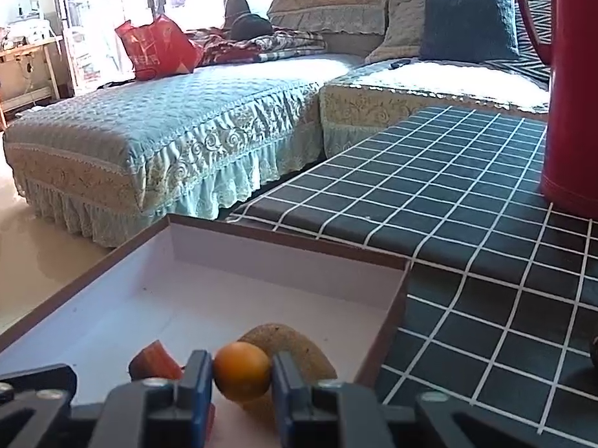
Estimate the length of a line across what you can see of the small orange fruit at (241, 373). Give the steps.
True size ≈ 1.6 cm
Edge pixels: (241, 341), (241, 402)
Size in the image = 402 - 341 = 61 px
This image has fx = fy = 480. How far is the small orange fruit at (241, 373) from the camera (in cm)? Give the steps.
Depth = focal length × true size / size in the image = 480 × 1.6 / 61 = 12.6 cm
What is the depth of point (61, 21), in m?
3.48
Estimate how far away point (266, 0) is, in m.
2.82
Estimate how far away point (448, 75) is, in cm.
138.9
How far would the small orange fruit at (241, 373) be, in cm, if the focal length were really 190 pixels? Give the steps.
Depth = focal length × true size / size in the image = 190 × 1.6 / 61 = 5.0 cm
